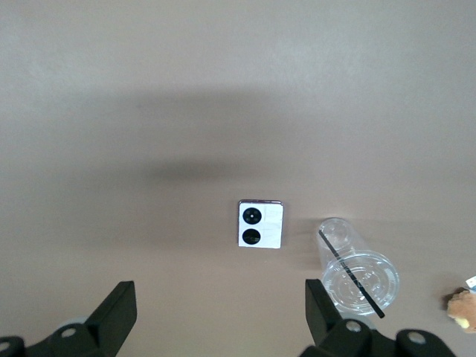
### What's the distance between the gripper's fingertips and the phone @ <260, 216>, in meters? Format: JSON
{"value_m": 0.329}

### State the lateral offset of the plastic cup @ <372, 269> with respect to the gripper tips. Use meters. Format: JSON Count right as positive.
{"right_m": 0.186}

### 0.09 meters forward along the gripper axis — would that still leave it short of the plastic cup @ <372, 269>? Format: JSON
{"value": true}

